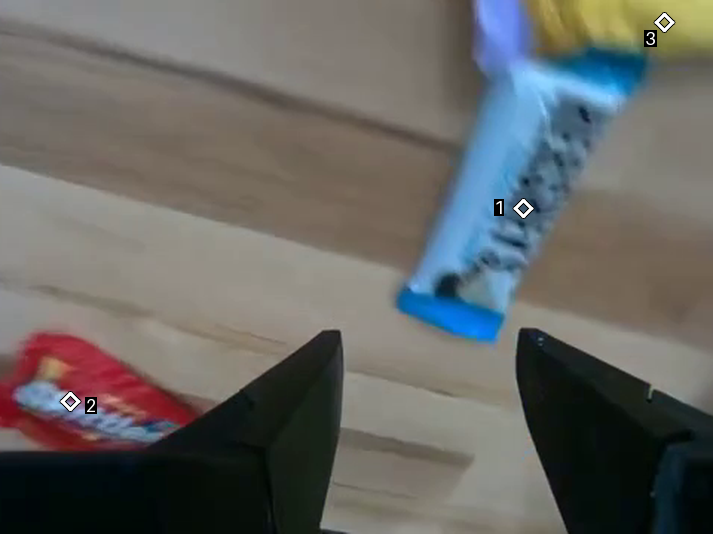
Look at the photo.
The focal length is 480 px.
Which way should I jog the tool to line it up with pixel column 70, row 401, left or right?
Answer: Easy: left.
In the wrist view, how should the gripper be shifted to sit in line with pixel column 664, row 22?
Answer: Shift 0.04 meters to the right and 0.07 meters up.
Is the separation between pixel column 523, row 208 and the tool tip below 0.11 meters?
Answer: yes
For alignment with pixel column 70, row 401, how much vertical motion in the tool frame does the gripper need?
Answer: 0.05 meters down.
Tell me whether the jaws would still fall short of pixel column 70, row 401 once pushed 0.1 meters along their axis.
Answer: no
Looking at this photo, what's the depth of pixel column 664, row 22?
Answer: 0.10 meters, roughly.
